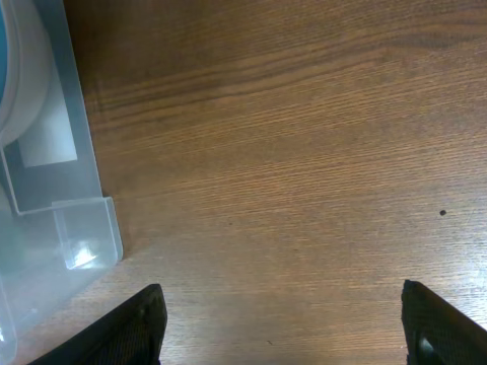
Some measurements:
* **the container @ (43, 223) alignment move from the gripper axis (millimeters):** 217 to the left; 90 down
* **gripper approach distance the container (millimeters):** 185
